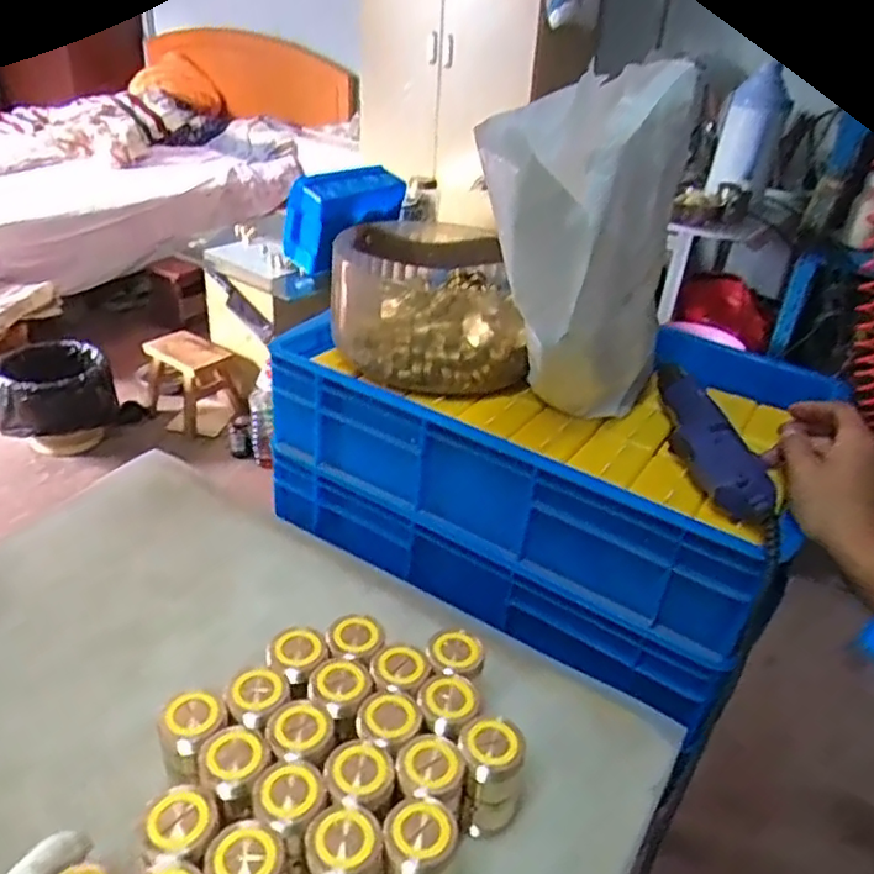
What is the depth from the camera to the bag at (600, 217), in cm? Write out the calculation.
Opposite edges: (591, 66), (591, 418)
Real span across the view ≈ 26.4 cm
Apparent span = 418 - 66 = 352 px
Focal length ≈ 730 px
Distance from the camera = focal length · real span / apparent span = 730 · 26.4 / 352 = 54.8 cm
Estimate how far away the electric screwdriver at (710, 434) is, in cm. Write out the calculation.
Opposite edges: (657, 370), (775, 516)
Real span across the view ≈ 15.8 cm
Apparent span = √((775 - 657)² + (516 - 370)²) = 188 px
Distance from the camera = focal length · real span / apparent span = 730 · 15.8 / 188 = 61.4 cm
